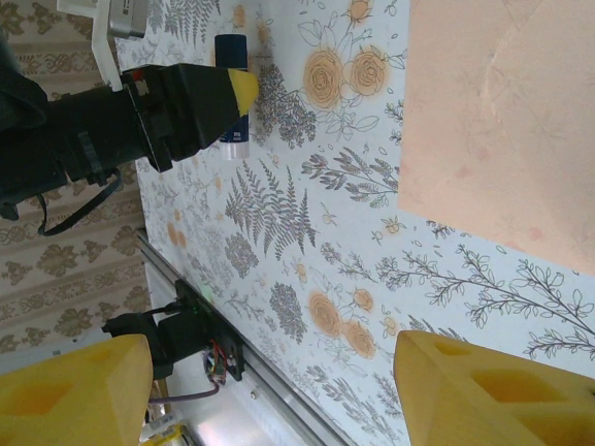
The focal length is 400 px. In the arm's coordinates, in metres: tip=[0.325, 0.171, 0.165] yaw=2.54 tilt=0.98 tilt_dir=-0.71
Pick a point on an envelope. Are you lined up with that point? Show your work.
Envelope: pixel (497, 166)
Going straight down, the gripper lands at: (560, 208)
Error right in the image ≈ -0.029 m
Error up in the image ≈ 0.013 m
Image right, in the arm's axes = (cos(yaw), sin(yaw)) = (cos(2.54), sin(2.54)) = (-0.824, 0.566)
Image up, in the arm's axes = (-sin(yaw), cos(yaw)) = (-0.566, -0.824)
Move = error right * image right + error up * image up = -0.029 * (-0.824, 0.566) + 0.013 * (-0.566, -0.824) = (0.017, -0.027) m
Goal = tip + move = (0.325, 0.171) + (0.017, -0.027) = (0.342, 0.144) m
Distance to move = sqrt(0.017^2 + (-0.027)^2) = 0.032 m
Lined up (within 0.02 m)? 0.032 >= 0.02, so no
